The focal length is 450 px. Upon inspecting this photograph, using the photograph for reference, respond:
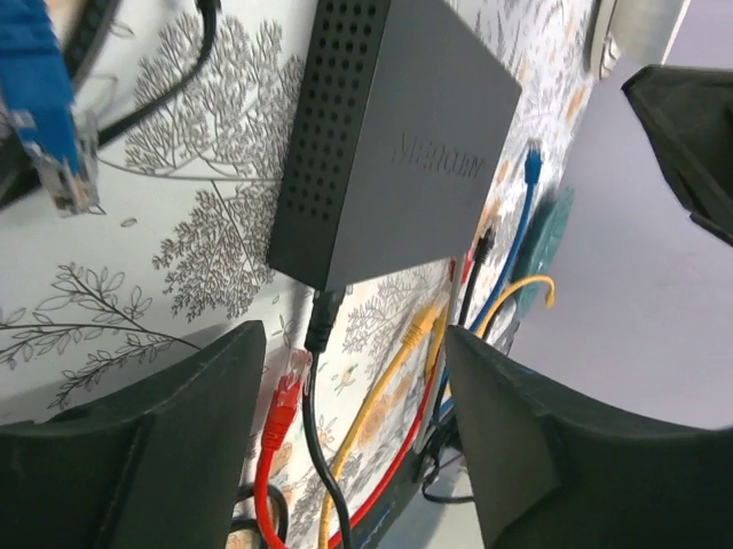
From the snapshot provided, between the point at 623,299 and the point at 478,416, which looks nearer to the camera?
the point at 478,416

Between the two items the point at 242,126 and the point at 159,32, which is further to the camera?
the point at 242,126

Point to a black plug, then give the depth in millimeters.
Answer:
(323, 315), 177 millimeters

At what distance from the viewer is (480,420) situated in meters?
0.103

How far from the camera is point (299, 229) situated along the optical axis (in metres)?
0.149

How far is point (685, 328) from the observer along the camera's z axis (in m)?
0.662

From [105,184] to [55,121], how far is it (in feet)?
0.106

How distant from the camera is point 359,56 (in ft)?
0.421

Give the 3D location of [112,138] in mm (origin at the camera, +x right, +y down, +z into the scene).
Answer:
(-50, -29, 92)

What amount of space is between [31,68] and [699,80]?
0.702ft

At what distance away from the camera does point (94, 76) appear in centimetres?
9.0

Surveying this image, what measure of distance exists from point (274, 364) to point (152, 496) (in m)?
0.118

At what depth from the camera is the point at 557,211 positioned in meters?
0.612

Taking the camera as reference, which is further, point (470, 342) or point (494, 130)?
point (494, 130)

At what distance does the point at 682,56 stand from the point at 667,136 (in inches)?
21.44

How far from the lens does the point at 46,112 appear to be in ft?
0.221

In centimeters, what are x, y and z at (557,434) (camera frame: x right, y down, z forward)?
(2.9, 2.3, 6.5)

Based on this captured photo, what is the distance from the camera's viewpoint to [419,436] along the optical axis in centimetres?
38.5
